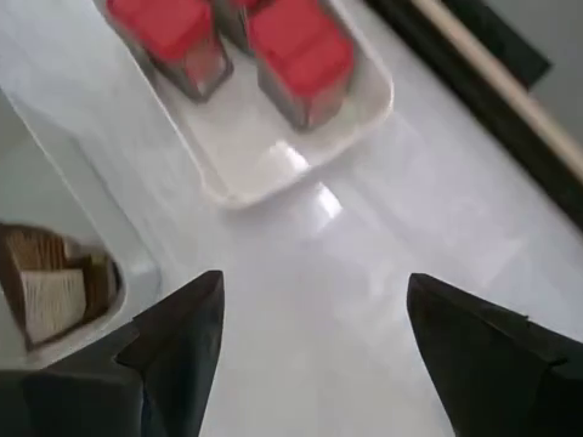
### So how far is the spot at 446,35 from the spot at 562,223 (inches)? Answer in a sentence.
The direct distance between the spot at 446,35 and the spot at 562,223 works out to 7.0 inches.

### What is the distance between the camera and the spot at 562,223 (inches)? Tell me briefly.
The scene depth at the spot at 562,223 is 12.5 inches.

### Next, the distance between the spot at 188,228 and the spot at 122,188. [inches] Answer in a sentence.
The real-world distance between the spot at 188,228 and the spot at 122,188 is approximately 2.7 inches.

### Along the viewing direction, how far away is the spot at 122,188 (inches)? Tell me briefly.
The depth of the spot at 122,188 is 13.2 inches.

